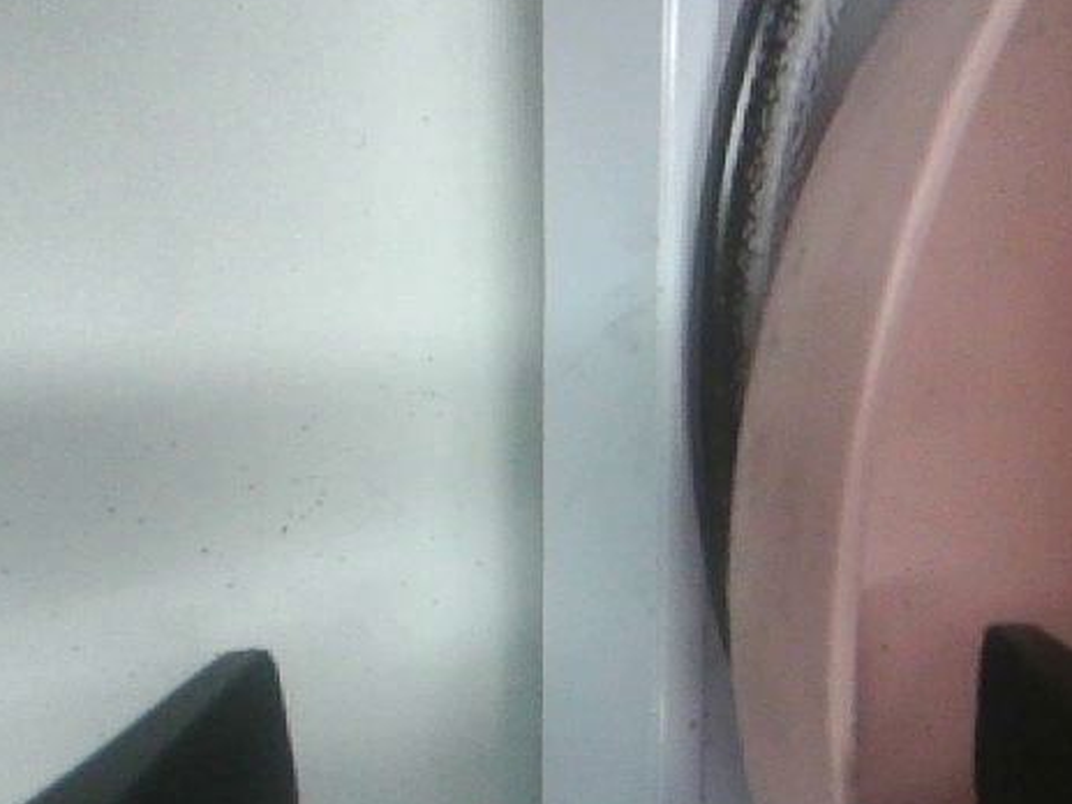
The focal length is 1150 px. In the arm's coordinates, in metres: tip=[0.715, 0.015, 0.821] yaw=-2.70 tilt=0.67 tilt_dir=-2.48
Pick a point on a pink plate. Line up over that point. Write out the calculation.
Pink plate: pixel (1047, 125)
Where the gripper would land: (365, 563)
Offset right in the image ≈ 0.076 m
Offset up in the image ≈ 0.061 m
Image right, in the arm's axes = (cos(yaw), sin(yaw)) = (cos(-2.70), sin(-2.70)) = (-0.904, -0.427)
Image up, in the arm's axes = (-sin(yaw), cos(yaw)) = (0.427, -0.904)
Move = offset right × image right + offset up × image up = 0.076 × (-0.904, -0.427) + 0.061 × (0.427, -0.904) = (-0.043, -0.088) m
Target = tip + move = (0.715, 0.015) + (-0.043, -0.088) = (0.672, -0.073) m
Distance to move = √((-0.043)² + (-0.088)²) = 0.098 m
Lined up before the move (within 0.02 m)? 0.098 ≥ 0.02, so no
